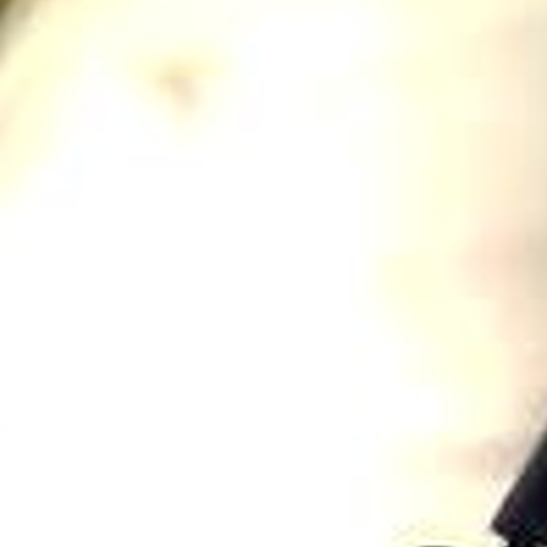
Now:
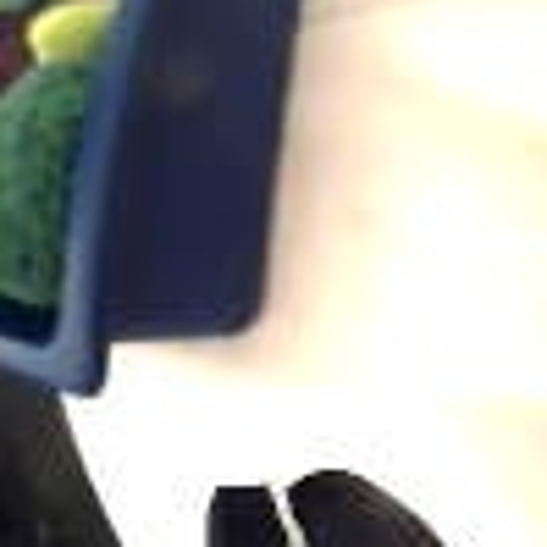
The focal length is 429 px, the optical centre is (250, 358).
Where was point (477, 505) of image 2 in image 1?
[53, 540]
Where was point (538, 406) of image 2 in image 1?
[28, 445]
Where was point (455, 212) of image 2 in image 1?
out of view
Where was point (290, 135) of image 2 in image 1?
out of view
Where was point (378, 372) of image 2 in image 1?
out of view
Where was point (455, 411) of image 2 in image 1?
[4, 466]
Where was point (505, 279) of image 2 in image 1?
out of view
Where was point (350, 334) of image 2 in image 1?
out of view
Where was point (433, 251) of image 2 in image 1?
out of view
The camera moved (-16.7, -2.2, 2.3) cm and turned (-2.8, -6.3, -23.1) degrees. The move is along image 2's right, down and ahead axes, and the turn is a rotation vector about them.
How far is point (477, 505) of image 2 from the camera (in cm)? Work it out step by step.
Same point in image 1: (53, 540)
Lens distortion: too large to triangulate
Depth by eye ≈ 14.2 cm
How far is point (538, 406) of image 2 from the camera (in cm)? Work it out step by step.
Same point in image 1: (28, 445)
Lens distortion: too large to triangulate
Depth by eye ≈ 12.8 cm
